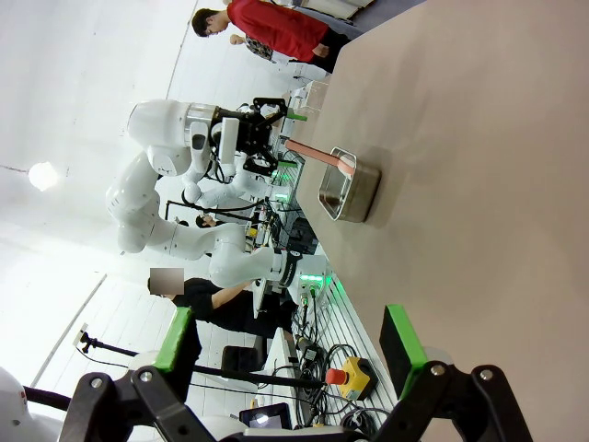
Of the tabletop at (478, 167) and the pan at (349, 194), which lies nearer to the camera?
Answer:
tabletop
Of pixel (575, 157) and pixel (109, 322), which lies nearer to the camera?
Answer:
pixel (575, 157)
Of pixel (59, 55) and pixel (307, 297), which lies nearer to the camera?
Answer:
pixel (307, 297)
Of pixel (37, 90) and pixel (384, 408), which lies nearer to the camera?
Answer:
pixel (384, 408)
How far off is the pan at (349, 194) from the tabletop at (478, 167), in mm?
Answer:
259
